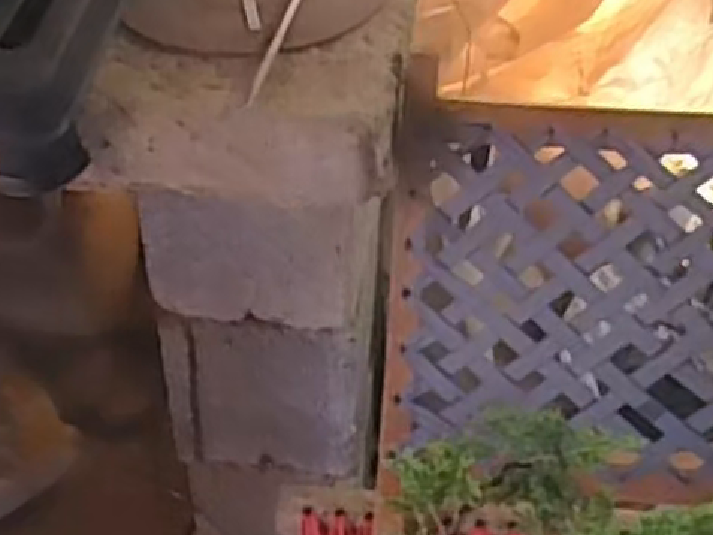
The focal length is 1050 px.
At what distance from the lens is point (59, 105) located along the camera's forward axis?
0.611m

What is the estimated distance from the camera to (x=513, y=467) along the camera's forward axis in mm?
571

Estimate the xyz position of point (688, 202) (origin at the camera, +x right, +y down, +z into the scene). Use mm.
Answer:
(208, -41, 671)

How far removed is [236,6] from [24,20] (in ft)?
0.500

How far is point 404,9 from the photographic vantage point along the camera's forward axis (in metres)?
0.734

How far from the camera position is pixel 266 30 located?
69.9 centimetres

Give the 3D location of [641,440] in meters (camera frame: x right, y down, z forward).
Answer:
(0.190, 0.115, 0.707)

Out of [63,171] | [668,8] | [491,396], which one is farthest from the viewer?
[668,8]

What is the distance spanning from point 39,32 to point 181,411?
0.412 meters

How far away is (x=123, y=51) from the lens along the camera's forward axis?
26.86 inches

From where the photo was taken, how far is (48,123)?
610mm

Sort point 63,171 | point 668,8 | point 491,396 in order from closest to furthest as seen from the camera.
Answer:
point 63,171, point 491,396, point 668,8

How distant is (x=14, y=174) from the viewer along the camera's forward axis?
2.031ft

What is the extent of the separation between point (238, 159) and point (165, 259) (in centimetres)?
21.2

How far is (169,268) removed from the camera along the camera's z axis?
83.0cm

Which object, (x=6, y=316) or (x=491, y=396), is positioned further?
(x=6, y=316)

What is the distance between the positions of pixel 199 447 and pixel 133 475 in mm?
264

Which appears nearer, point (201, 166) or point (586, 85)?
point (201, 166)

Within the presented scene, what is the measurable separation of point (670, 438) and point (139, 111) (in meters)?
0.405

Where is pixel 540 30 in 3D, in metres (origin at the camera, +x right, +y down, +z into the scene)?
(0.204, -0.263, 1.180)

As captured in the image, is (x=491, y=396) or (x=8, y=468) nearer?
(x=491, y=396)

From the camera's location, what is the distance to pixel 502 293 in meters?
0.695

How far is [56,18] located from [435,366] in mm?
328
